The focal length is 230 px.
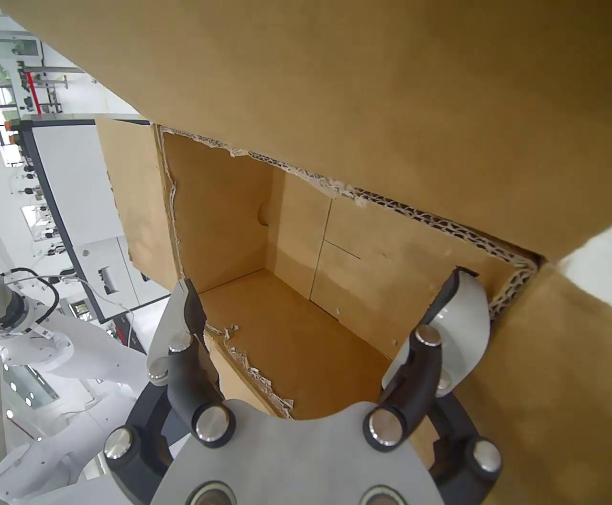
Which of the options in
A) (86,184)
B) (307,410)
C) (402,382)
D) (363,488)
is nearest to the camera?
(363,488)

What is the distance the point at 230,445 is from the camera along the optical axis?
5.2 cm

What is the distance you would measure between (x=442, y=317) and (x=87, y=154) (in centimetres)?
91.7

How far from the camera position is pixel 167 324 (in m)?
0.085

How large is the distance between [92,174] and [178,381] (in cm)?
87.6

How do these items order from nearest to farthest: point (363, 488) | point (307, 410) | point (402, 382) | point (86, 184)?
point (363, 488)
point (402, 382)
point (307, 410)
point (86, 184)

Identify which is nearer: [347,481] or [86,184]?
[347,481]

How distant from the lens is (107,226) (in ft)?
2.332

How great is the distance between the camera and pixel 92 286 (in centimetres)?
72.9

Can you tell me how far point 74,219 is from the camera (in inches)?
25.14

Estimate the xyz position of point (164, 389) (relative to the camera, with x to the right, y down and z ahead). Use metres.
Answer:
(-0.050, 0.050, 0.072)

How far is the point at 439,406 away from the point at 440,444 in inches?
0.48

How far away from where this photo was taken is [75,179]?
0.607 m

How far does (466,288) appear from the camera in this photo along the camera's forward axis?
0.081 meters

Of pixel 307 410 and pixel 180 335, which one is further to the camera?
pixel 307 410

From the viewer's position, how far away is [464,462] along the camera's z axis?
0.061 m

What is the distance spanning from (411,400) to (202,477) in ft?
0.178

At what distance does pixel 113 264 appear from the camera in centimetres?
77.0

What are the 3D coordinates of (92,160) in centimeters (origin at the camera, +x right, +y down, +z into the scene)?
(-65.1, -22.0, 63.1)

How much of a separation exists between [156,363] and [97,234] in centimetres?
89.9

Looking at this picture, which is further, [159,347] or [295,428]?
[159,347]

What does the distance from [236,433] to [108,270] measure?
0.998m

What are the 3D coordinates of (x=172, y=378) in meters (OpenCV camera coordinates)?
(-0.043, 0.042, 0.065)
